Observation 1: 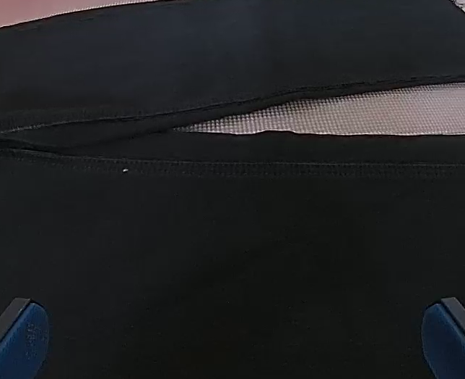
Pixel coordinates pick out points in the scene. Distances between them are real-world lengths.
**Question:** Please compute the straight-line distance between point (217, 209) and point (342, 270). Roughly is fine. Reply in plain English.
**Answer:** Point (342, 270) lies at a distance from point (217, 209) of about 0.08m.

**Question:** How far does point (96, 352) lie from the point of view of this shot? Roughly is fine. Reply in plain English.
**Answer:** From the viewpoint of this photo, point (96, 352) is 0.21m away.

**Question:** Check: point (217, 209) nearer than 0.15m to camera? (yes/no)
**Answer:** no

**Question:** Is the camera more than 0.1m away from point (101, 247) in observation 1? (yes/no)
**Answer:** yes

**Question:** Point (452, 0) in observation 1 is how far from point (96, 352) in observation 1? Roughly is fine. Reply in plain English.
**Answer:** Measured in 3D, the distance from point (96, 352) in observation 1 to point (452, 0) in observation 1 is 0.51m.

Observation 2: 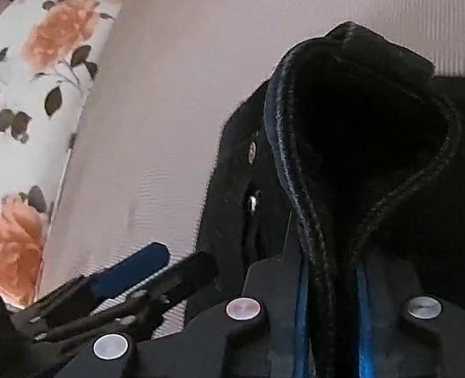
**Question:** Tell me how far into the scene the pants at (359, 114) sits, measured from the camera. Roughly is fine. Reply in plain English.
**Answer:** The range from the camera to the pants at (359, 114) is 0.11m.

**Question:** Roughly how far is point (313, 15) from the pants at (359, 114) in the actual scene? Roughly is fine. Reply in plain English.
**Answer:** The direct distance between point (313, 15) and the pants at (359, 114) works out to 0.24m.

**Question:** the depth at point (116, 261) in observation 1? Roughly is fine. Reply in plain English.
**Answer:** Looking through the camera, point (116, 261) in observation 1 is about 0.25m away.

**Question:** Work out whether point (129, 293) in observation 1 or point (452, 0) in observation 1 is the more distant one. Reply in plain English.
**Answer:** Depth comparison of point (129, 293) in observation 1 and point (452, 0) in observation 1: the farther is point (452, 0) in observation 1.

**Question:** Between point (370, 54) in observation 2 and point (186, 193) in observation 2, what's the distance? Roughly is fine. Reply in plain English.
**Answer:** The direct distance between point (370, 54) in observation 2 and point (186, 193) in observation 2 works out to 0.29m.

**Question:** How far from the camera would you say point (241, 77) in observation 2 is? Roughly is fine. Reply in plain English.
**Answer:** The camera sees point (241, 77) in observation 2 at a depth of 0.37m.

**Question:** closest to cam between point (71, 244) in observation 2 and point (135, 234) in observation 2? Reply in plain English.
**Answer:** Of point (71, 244) in observation 2 and point (135, 234) in observation 2, nearest the camera position is point (135, 234) in observation 2.

